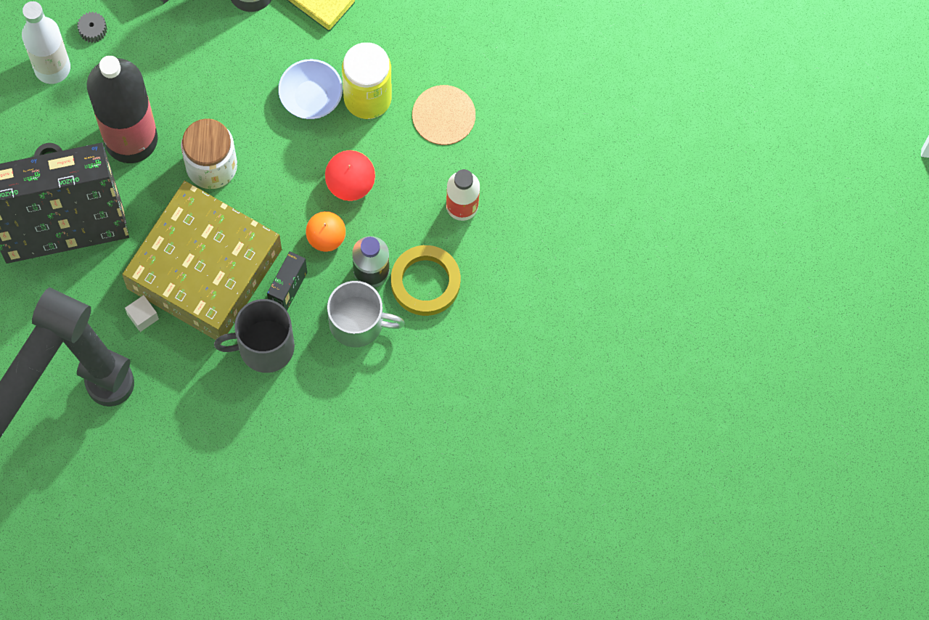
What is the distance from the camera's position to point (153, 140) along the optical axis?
414.7 centimetres

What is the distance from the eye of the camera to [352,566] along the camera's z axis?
13.063ft

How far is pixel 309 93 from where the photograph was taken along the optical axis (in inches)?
165.67

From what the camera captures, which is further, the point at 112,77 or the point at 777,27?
the point at 777,27

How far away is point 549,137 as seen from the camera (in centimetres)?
419.8

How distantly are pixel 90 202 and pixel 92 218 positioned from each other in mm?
69

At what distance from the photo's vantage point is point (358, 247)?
4028 millimetres

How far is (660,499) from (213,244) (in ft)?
2.67

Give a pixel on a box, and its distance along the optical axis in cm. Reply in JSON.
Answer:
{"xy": [288, 280], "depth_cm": 403.9}

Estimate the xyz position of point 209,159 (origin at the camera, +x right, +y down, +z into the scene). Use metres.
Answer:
(-0.404, -0.238, 4.052)

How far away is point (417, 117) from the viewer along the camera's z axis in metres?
4.20

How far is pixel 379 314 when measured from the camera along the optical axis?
402.1 cm

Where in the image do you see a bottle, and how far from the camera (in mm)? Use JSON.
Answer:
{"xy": [44, 45], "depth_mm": 4068}

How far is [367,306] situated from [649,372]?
46.4cm

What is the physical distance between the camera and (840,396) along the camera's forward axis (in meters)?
4.08

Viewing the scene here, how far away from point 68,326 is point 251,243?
54.5cm

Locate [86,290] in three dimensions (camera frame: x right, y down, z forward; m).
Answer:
(-0.606, -0.032, 4.105)
